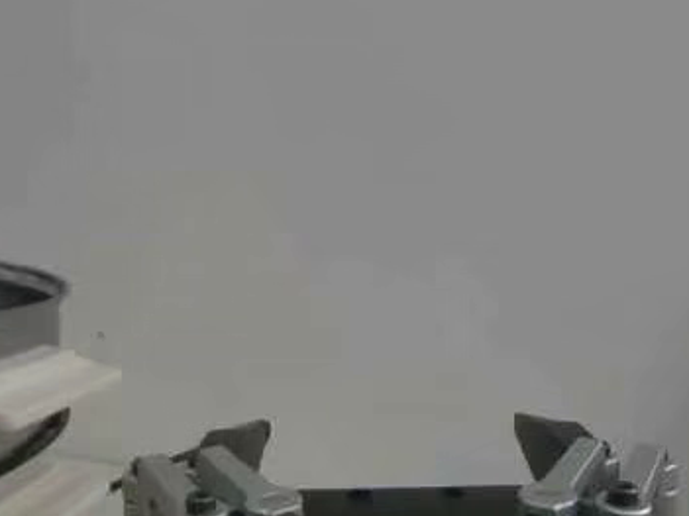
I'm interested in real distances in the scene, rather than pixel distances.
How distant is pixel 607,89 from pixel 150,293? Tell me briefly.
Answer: About 47.9 cm.
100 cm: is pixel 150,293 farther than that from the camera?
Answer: No.
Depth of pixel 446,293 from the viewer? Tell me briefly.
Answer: 62.2 cm or so.
